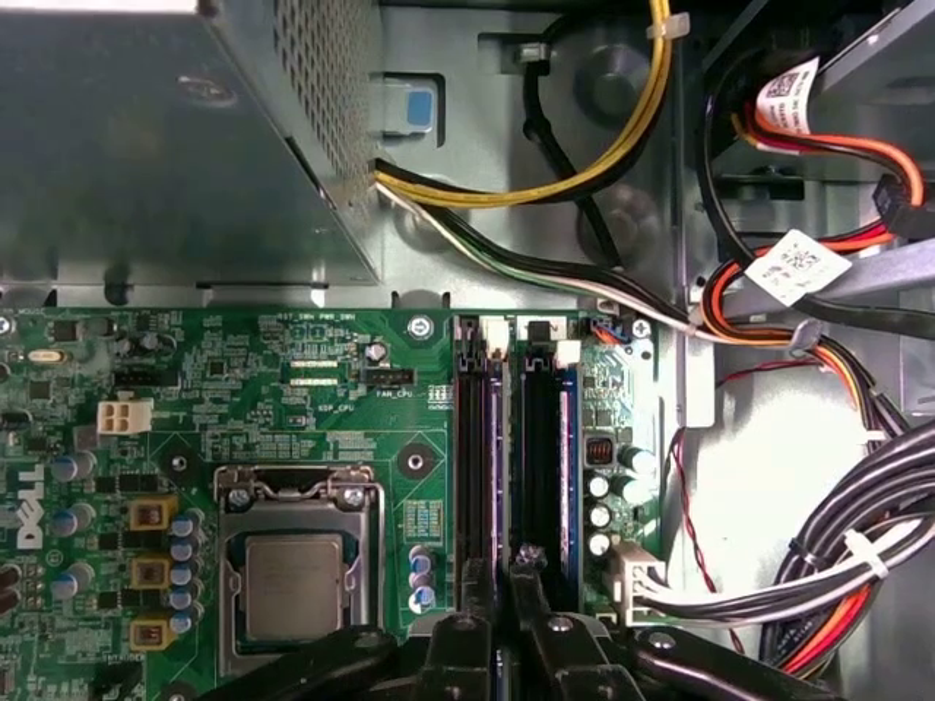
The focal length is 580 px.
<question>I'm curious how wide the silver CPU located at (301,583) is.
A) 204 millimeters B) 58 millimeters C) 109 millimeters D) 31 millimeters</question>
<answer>D)</answer>
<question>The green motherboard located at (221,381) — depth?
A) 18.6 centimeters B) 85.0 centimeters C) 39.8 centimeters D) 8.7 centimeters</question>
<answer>A)</answer>
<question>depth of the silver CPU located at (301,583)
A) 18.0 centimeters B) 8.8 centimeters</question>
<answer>A)</answer>
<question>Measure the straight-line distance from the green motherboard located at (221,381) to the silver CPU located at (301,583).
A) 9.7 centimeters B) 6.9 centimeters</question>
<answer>B)</answer>
